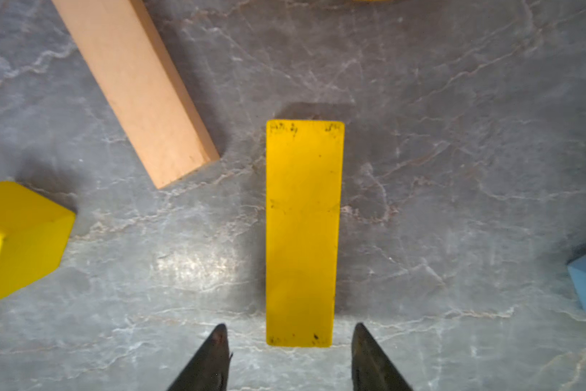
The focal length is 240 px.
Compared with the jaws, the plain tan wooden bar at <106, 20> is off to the left.
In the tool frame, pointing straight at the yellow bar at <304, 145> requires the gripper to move up.
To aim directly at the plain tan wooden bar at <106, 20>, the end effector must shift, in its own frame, up.
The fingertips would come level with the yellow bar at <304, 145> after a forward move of 2.6 cm.
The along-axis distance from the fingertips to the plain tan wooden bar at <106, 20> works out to 3.9 cm.
